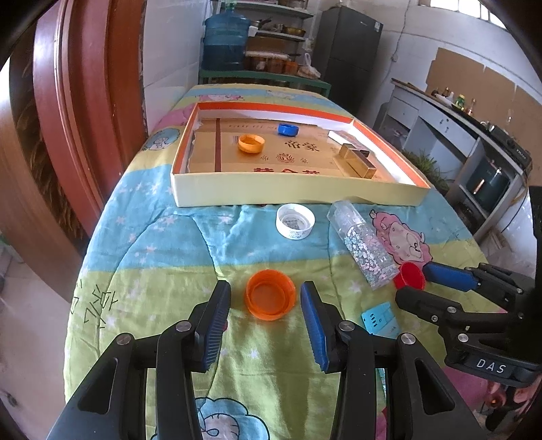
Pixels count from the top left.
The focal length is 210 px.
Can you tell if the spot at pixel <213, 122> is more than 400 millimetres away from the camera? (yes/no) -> No.
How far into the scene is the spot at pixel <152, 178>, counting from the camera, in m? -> Around 0.187 metres.
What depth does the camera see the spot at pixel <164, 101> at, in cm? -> Around 32.8 centimetres.
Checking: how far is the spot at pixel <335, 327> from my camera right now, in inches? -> Around 3.0 inches.
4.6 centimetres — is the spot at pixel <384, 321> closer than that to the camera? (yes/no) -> No.
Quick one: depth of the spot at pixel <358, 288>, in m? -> Around 0.140 metres.
